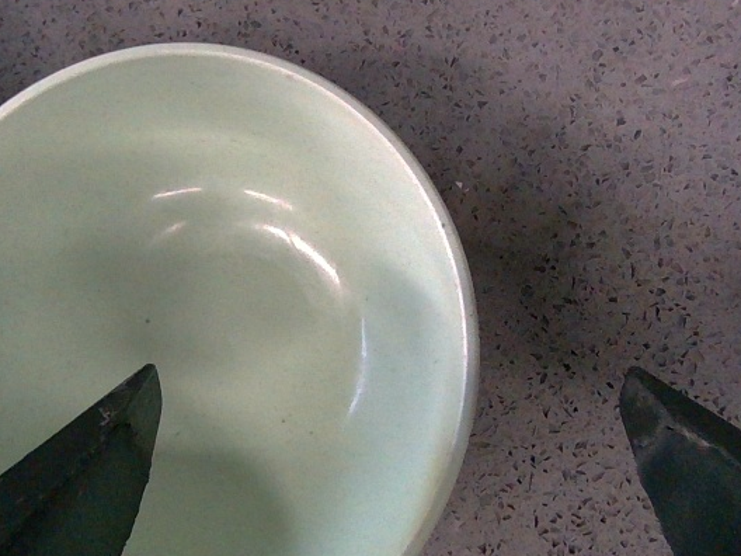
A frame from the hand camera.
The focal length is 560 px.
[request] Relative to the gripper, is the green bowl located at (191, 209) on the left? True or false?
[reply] true
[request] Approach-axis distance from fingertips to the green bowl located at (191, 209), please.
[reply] 7.8 centimetres in the pointing direction.
